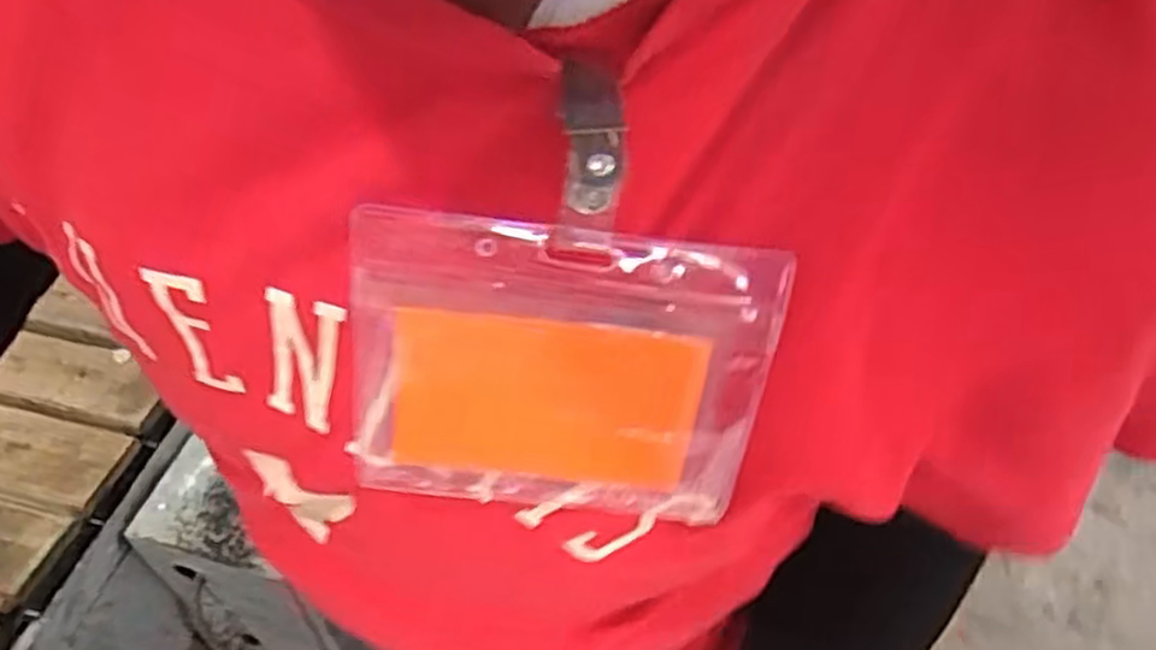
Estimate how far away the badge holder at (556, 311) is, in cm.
20.1
